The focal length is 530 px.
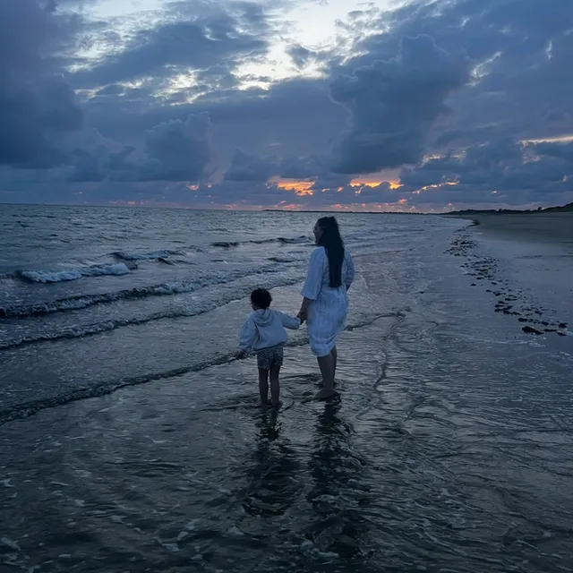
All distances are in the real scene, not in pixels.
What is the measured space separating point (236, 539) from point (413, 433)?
2464 millimetres

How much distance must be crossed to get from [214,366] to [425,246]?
2951cm

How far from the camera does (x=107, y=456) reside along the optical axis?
16.9 ft

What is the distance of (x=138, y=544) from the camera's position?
145 inches

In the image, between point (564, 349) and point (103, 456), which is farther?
point (564, 349)

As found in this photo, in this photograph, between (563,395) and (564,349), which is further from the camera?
(564,349)

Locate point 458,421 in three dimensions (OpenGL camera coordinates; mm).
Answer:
(1912, -1495, -5840)

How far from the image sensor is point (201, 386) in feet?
24.3

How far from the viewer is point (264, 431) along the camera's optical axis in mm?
5664

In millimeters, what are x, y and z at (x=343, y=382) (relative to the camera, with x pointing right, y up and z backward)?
(800, -1354, -7406)

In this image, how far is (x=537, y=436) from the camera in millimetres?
5410

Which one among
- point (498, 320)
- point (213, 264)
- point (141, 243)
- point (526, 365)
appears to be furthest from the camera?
point (141, 243)

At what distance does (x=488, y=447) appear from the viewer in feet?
16.9

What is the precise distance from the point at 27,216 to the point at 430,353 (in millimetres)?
80565

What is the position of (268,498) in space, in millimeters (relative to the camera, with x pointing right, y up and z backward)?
(-149, -1719, -4273)

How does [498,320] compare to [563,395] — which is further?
[498,320]

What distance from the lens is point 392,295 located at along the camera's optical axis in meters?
15.6

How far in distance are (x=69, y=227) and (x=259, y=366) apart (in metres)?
49.8

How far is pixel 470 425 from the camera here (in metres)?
5.70

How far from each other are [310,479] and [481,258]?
22965 millimetres

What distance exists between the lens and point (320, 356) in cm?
669

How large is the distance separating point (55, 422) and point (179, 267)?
18345 mm

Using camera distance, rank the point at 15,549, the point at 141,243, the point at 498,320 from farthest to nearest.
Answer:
the point at 141,243, the point at 498,320, the point at 15,549
